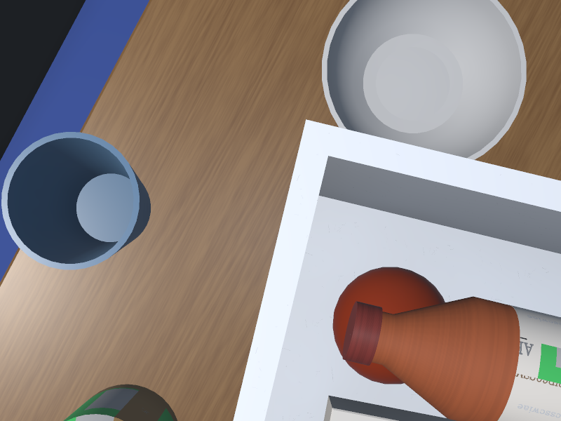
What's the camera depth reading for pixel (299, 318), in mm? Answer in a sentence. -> From where the picture was taken, pixel (299, 318) is about 480 mm away.
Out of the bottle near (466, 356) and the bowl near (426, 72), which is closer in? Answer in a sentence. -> Of the bottle near (466, 356) and the bowl near (426, 72), the one in front from the camera's view is the bottle.
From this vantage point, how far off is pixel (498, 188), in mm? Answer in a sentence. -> The depth of pixel (498, 188) is 265 mm.
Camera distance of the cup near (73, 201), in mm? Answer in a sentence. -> The camera is separated from the cup near (73, 201) by 476 mm.
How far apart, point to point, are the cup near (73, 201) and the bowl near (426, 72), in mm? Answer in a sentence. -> Between the cup near (73, 201) and the bowl near (426, 72), the distance is 232 mm.
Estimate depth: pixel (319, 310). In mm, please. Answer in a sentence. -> Relative to the camera, pixel (319, 310) sits at a depth of 480 mm.
